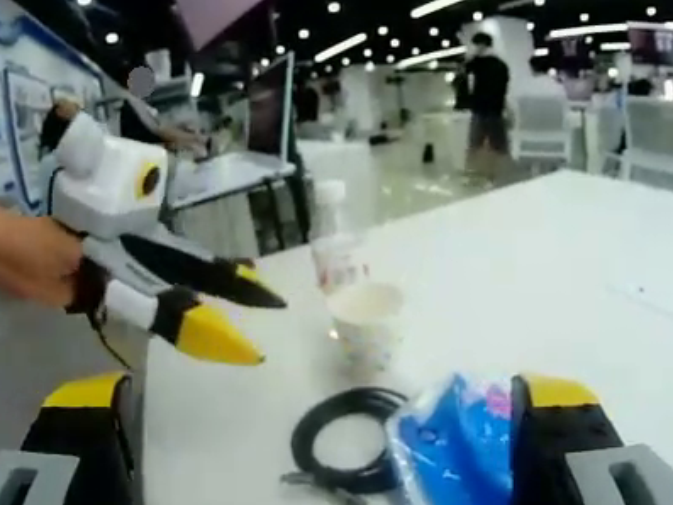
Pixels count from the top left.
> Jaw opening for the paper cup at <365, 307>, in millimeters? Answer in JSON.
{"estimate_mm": 56}
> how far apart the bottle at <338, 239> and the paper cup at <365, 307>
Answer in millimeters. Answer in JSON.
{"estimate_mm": 78}
